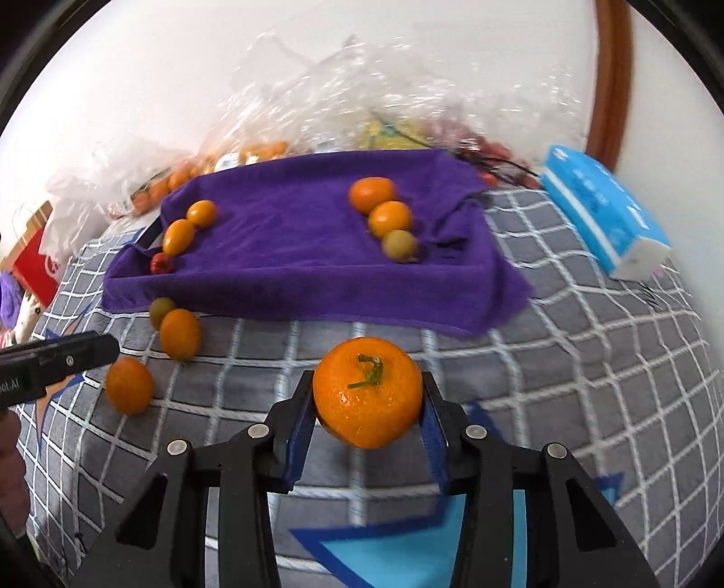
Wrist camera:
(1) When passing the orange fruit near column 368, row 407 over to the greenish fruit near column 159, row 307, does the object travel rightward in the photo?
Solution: no
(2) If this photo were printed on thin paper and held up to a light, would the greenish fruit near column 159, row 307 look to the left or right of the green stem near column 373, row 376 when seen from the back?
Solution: right
